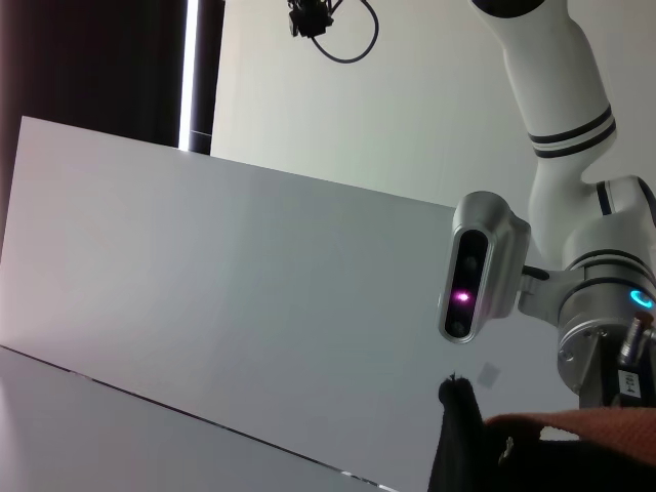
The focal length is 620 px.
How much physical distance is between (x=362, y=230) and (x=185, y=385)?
34.4 centimetres

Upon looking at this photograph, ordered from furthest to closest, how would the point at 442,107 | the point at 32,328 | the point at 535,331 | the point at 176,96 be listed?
the point at 176,96 > the point at 442,107 > the point at 32,328 > the point at 535,331

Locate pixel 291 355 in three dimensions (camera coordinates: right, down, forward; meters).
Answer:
(-0.039, 0.141, 0.827)

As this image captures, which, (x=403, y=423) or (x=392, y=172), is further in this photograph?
(x=392, y=172)

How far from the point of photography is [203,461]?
2.595 feet

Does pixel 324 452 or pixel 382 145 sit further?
pixel 382 145

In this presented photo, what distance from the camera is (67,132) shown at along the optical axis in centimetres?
95.0

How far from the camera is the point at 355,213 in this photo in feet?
2.580

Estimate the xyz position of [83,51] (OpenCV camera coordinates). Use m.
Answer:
(-0.943, -0.785, 2.507)

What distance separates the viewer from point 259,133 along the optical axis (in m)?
2.068

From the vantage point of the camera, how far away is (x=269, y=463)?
808mm

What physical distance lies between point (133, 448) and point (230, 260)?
0.268 metres

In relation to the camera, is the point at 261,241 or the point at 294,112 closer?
the point at 261,241

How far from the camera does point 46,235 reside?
965 mm

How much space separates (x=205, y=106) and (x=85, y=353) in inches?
83.55

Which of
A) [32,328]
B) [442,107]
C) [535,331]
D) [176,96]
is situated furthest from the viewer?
[176,96]

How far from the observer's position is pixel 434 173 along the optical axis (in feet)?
6.149

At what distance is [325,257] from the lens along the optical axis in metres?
0.803

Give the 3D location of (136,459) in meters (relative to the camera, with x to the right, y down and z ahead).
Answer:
(-0.226, 0.259, 0.774)

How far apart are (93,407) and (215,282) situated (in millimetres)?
243

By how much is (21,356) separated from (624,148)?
4.984 feet

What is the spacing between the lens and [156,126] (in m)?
2.886

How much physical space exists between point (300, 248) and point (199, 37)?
2.227 metres
